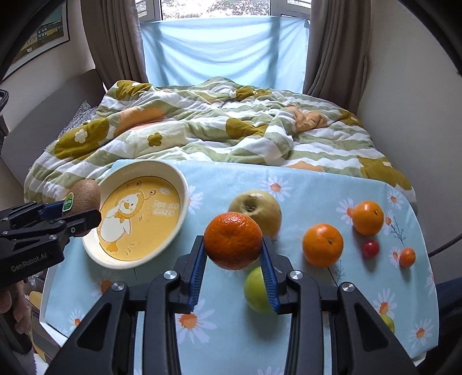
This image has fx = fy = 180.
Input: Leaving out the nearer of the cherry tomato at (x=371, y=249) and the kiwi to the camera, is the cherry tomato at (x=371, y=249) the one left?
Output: yes
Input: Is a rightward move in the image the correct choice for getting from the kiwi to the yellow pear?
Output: yes
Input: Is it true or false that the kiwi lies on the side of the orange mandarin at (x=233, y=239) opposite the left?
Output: false
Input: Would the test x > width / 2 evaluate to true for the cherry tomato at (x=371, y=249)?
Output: yes
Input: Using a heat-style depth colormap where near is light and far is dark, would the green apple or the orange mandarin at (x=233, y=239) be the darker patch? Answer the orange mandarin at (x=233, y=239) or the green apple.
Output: the green apple
